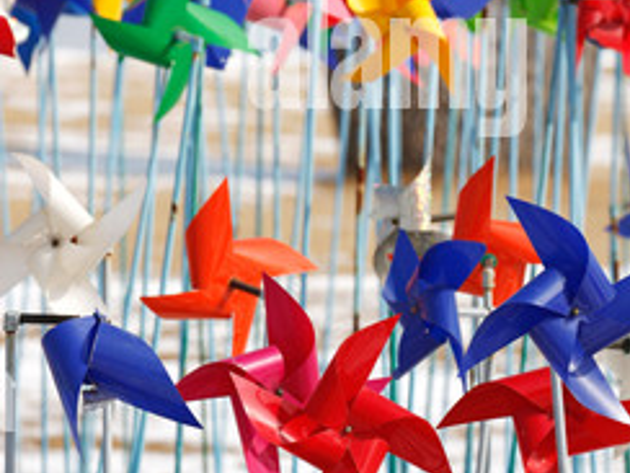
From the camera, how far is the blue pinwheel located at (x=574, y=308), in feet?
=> 9.9 ft
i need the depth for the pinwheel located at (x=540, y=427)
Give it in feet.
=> 10.2 ft
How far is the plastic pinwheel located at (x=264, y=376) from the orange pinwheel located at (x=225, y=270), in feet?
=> 1.0 ft
